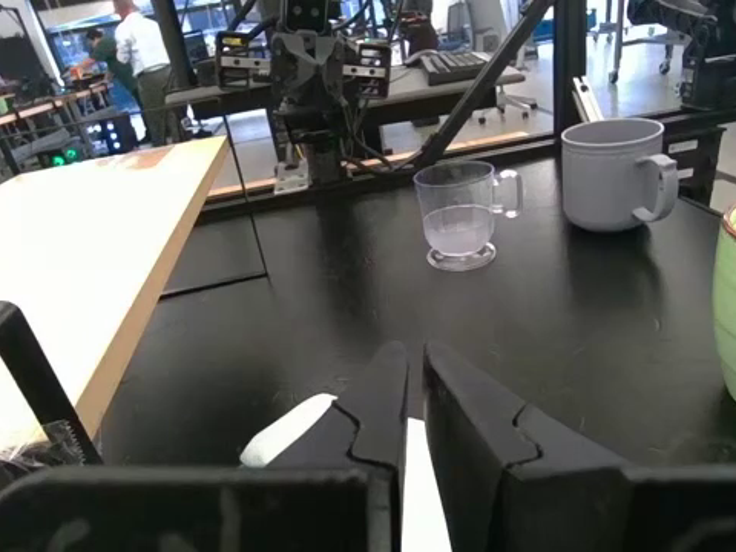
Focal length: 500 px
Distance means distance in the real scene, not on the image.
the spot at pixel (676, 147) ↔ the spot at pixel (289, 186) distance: 58.8 centimetres
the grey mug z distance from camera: 43.5 centimetres
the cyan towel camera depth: not in frame
